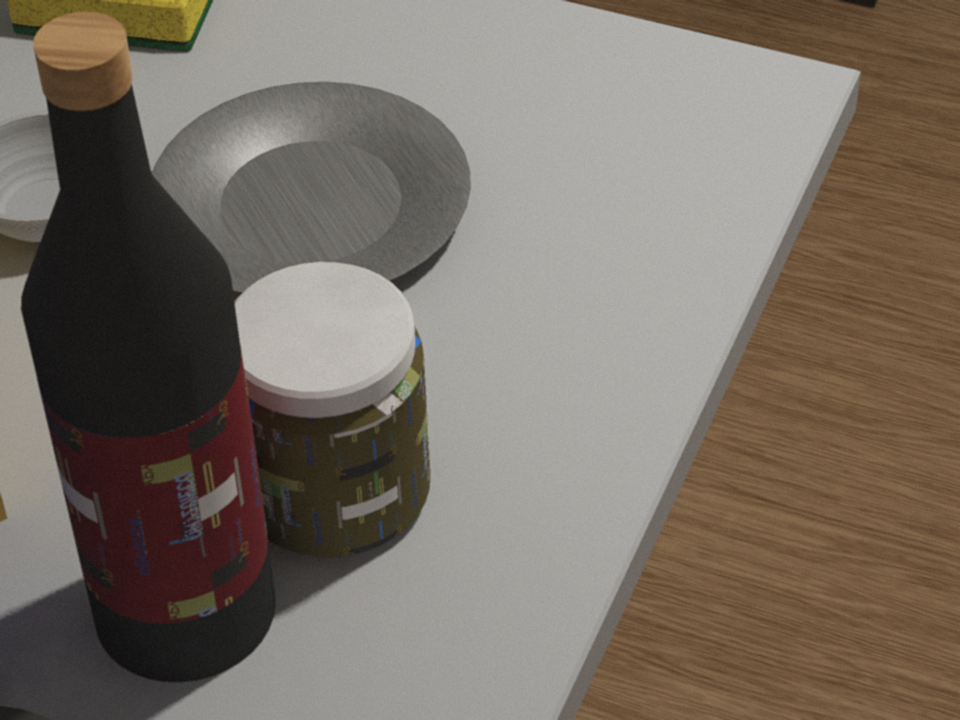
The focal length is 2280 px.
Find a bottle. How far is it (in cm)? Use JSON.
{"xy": [142, 382], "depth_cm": 80.2}
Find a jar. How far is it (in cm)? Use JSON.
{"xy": [335, 407], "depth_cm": 90.4}
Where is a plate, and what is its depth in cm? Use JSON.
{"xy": [318, 179], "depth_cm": 113.4}
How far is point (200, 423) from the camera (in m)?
0.830
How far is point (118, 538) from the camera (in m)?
0.866
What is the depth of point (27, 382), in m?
1.048
